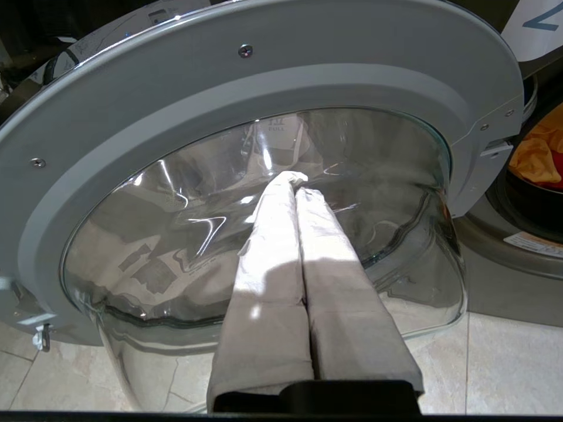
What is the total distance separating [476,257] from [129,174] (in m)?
0.664

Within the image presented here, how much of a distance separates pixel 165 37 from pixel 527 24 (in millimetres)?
312

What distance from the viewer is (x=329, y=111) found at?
0.825 ft

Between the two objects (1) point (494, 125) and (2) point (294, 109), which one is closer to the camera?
(2) point (294, 109)

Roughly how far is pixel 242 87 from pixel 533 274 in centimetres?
71.1

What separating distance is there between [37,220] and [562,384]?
108.8 cm

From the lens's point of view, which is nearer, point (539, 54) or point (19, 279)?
point (19, 279)

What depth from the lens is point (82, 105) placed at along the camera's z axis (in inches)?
7.66

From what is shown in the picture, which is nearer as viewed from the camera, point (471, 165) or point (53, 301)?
point (53, 301)

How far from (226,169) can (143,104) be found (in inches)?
2.61

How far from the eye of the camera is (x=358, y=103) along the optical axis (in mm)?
257

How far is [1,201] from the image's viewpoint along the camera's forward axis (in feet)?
0.754

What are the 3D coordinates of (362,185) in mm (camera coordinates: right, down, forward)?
(57, -18, 277)

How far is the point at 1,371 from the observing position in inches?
36.24

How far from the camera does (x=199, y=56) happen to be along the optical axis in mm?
195

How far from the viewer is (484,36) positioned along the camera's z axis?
26.1 centimetres

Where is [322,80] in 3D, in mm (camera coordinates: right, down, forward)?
(24, -79, 233)

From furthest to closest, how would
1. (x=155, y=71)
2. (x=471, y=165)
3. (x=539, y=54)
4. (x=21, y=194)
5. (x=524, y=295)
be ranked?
(x=524, y=295) → (x=471, y=165) → (x=539, y=54) → (x=21, y=194) → (x=155, y=71)

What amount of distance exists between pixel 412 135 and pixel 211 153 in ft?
0.512

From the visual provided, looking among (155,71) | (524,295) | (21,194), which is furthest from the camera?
(524,295)

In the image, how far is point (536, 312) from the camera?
0.883 metres

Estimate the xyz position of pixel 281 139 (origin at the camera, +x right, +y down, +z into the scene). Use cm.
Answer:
(-0.1, -4.6, 24.7)

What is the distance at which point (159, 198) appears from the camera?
0.835 ft
